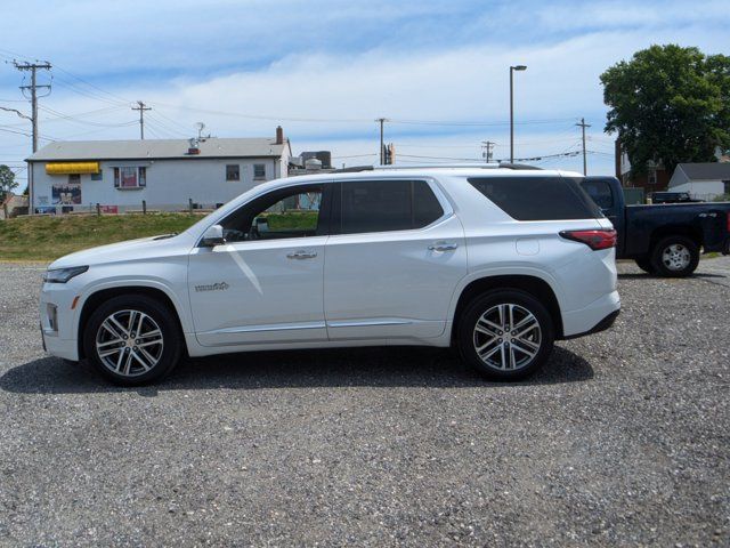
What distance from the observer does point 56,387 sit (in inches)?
248

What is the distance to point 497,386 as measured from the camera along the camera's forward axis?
6.12 meters

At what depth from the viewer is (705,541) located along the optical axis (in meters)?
3.54

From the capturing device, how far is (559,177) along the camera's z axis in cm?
655

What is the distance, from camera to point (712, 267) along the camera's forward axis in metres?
16.0

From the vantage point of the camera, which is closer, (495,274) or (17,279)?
(495,274)

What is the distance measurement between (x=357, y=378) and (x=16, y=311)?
246 inches

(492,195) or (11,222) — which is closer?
(492,195)

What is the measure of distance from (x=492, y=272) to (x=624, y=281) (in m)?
7.75

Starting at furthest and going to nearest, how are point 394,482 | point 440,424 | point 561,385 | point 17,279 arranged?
point 17,279 > point 561,385 > point 440,424 > point 394,482

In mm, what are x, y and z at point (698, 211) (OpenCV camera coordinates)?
(6092, -1135, 13789)

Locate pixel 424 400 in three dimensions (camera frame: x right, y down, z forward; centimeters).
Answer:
(45, 96, 574)

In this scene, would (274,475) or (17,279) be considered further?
(17,279)

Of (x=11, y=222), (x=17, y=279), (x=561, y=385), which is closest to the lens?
(x=561, y=385)

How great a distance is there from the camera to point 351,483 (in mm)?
4230

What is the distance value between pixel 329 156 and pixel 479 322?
54.8 m

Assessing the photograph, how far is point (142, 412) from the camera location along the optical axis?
5531 millimetres

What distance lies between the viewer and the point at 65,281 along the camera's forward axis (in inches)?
247

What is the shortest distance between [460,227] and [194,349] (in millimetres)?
2422

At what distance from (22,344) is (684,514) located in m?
6.89

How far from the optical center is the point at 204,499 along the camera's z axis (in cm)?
406

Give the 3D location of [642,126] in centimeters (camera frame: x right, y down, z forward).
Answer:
(2517, -1339, 6844)

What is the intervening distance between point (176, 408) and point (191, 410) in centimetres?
14
